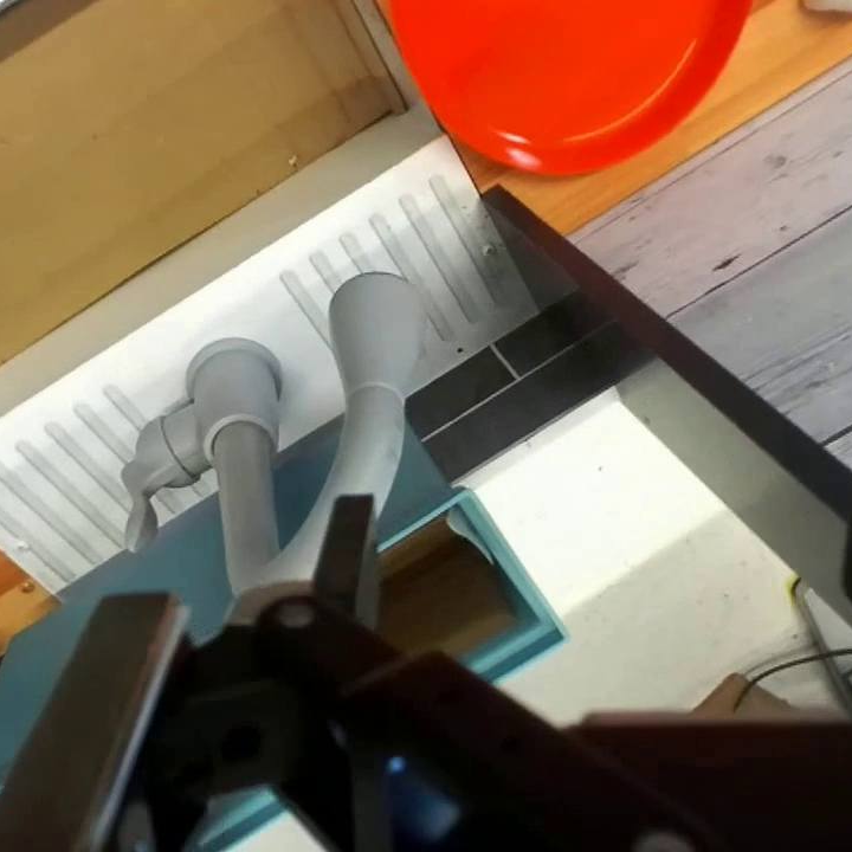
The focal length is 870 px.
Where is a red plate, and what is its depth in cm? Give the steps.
Pixel: (560, 81)
Edges: (419, 86), (710, 86)
Span in the image = 710 - 419 = 291 px
Actual span ≈ 14.5 cm
Depth = focal length · actual span / span in the image = 870 · 14.5 / 291 = 43.4 cm
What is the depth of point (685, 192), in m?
0.433
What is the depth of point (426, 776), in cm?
8.4
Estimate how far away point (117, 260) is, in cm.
51.4
